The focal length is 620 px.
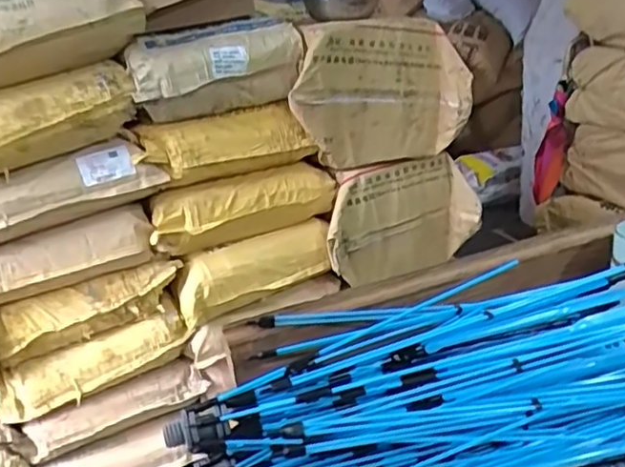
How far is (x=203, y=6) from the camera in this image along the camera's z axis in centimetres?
123.9

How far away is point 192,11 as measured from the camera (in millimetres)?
1233

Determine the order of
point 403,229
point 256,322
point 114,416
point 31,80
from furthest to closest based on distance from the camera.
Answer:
point 403,229 > point 114,416 > point 31,80 > point 256,322

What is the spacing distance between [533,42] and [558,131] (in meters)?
0.338

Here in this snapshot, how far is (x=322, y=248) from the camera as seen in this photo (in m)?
1.500

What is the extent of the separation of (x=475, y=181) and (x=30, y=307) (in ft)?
6.071

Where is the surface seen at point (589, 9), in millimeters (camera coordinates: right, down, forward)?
(850, -690, 1907)

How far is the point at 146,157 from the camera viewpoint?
49.20 inches

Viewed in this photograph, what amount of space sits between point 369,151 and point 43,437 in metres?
0.922

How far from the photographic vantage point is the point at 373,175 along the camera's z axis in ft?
4.713

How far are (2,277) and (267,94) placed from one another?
0.650 m

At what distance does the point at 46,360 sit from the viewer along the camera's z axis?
1290 millimetres

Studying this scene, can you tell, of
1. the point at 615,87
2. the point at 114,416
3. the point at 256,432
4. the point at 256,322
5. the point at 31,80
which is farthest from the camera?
the point at 615,87

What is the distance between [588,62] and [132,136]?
1.476 m

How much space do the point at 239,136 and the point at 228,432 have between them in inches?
39.17

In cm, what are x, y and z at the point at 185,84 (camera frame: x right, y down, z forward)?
(-24.7, -29.1, 120.9)

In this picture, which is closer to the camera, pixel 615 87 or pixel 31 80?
pixel 31 80

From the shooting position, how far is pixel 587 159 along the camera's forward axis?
2.055 meters

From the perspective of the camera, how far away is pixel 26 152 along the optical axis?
1143 mm

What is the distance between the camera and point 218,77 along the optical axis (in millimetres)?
1245

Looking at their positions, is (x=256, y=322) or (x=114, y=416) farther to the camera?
(x=114, y=416)

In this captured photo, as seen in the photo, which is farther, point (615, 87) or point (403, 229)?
point (615, 87)

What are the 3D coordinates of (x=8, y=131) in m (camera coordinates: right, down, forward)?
(-0.544, -0.181, 1.110)
